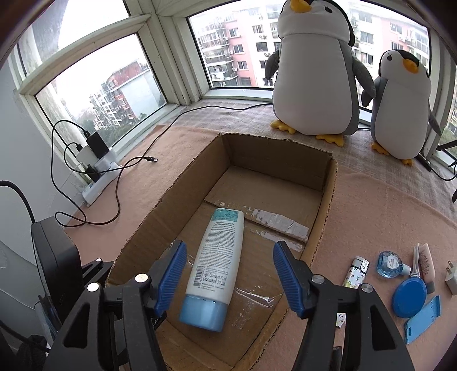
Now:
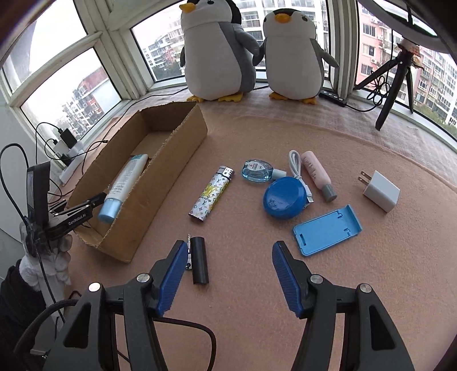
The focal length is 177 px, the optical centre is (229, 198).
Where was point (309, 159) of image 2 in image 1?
[426, 253]
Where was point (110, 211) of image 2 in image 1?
[210, 319]
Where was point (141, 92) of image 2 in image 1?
[193, 98]
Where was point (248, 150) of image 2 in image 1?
[376, 232]
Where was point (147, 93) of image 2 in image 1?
[200, 100]
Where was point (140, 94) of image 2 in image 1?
[191, 100]
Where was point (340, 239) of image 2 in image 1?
[428, 326]
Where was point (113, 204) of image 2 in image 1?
[214, 310]
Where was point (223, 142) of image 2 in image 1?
[347, 213]
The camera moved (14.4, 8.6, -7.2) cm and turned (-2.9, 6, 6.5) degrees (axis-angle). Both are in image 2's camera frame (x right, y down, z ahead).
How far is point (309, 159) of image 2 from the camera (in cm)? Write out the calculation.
Same point in image 1: (426, 253)
Lens distortion: too large to triangulate
Depth by eye ≈ 20.4 cm
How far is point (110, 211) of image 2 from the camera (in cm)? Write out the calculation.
Same point in image 1: (210, 319)
Lens distortion: too large to triangulate
Depth by eye ≈ 20.4 cm
